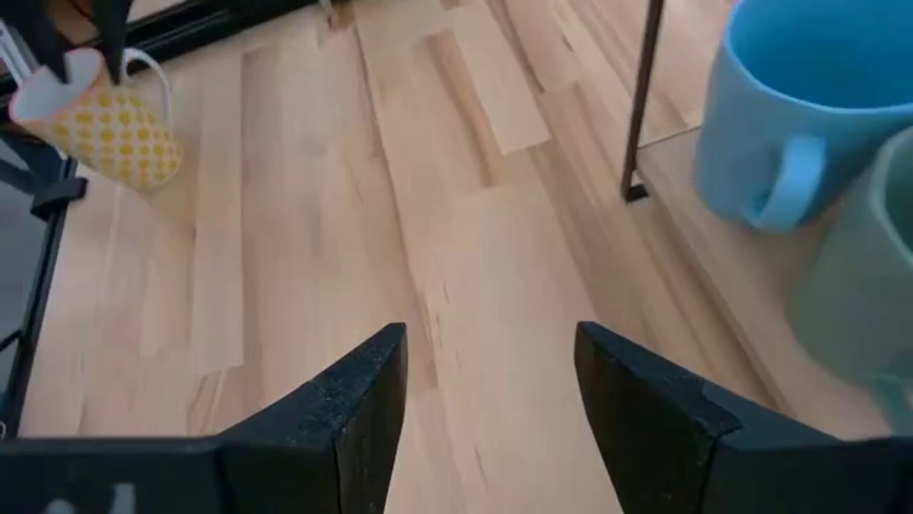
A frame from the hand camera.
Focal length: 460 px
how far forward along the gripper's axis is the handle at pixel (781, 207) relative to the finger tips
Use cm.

7.9 centimeters

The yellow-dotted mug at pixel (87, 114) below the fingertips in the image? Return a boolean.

false

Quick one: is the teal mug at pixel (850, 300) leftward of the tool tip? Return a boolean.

false

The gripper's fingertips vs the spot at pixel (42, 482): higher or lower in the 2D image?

higher

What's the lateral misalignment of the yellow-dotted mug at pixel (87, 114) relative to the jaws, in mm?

left by 306 millimeters

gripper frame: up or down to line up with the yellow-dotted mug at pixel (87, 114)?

up

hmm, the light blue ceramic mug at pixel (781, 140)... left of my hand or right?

right

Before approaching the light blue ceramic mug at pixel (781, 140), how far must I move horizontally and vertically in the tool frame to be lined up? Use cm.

right by 12.4 centimeters, up by 3.6 centimeters

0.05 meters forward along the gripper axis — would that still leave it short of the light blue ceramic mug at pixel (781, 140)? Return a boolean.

true

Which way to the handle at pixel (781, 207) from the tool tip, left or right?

right

